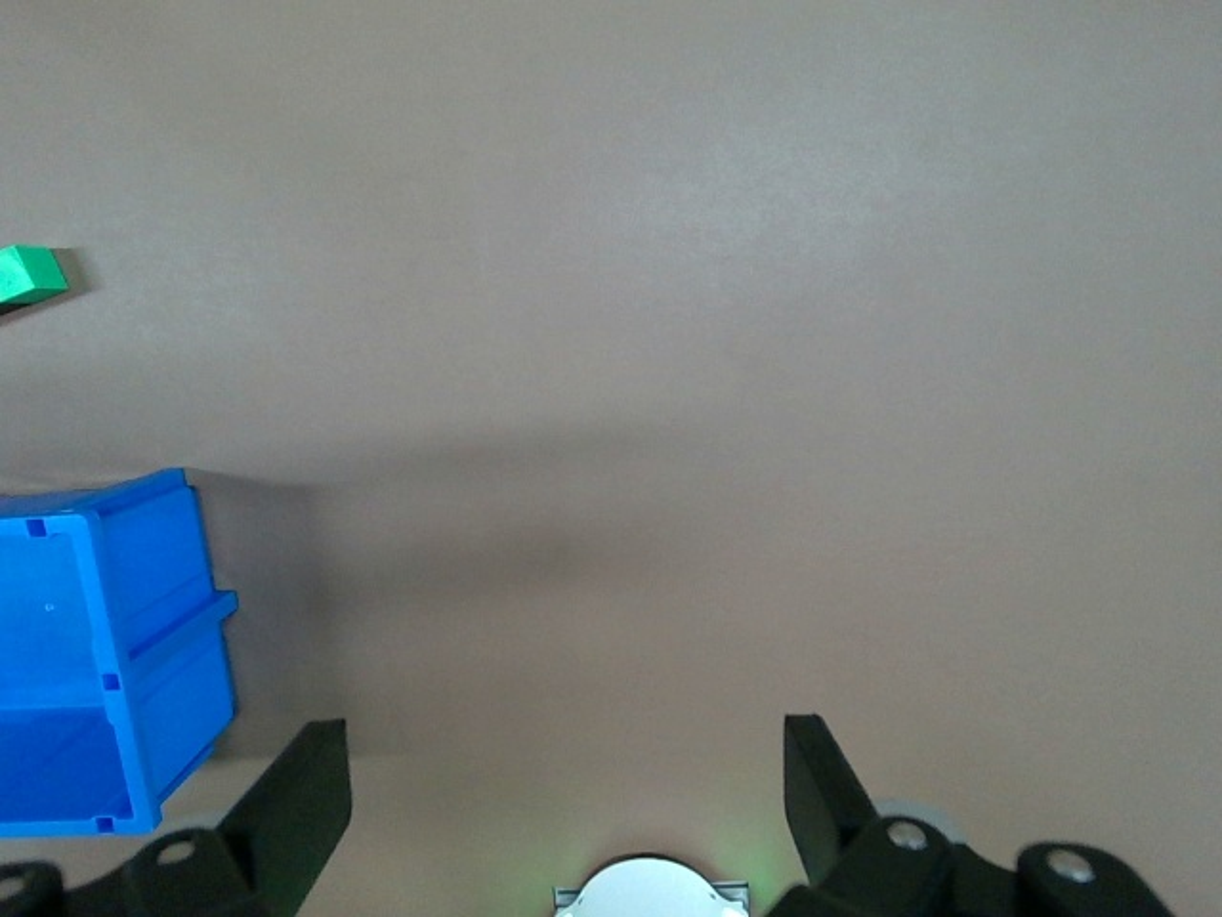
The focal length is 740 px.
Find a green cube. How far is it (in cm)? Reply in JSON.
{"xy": [31, 277], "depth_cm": 57.8}
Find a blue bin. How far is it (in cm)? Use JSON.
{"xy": [117, 688], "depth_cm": 51.7}
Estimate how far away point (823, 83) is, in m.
0.54
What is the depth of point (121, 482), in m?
0.65
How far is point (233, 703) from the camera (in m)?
0.68
